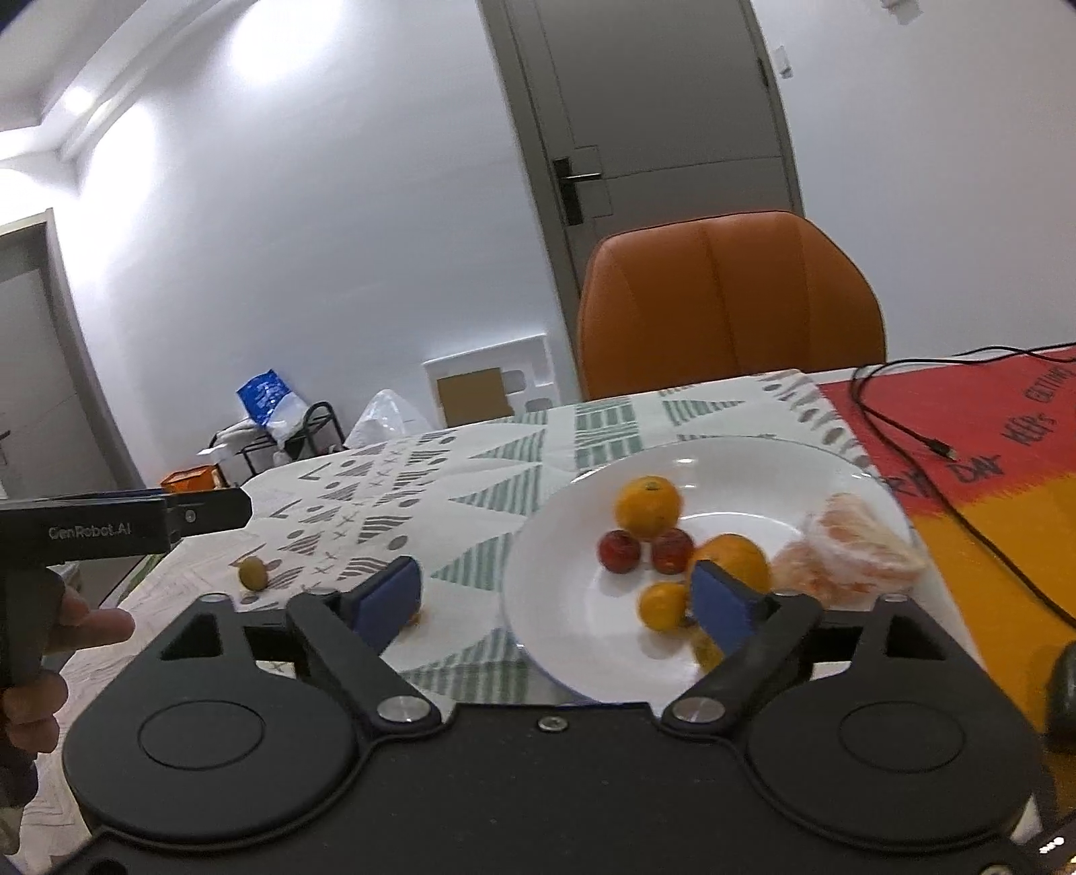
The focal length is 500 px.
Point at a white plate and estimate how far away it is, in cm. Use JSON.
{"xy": [569, 612], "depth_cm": 24.6}
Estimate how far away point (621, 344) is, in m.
0.68
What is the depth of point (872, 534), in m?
0.18
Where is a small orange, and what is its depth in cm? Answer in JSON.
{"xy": [647, 505], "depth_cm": 28.0}
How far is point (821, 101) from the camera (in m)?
0.99
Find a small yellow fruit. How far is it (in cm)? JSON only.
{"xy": [252, 569], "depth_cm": 33.8}
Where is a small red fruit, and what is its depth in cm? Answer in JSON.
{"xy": [618, 548], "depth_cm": 26.7}
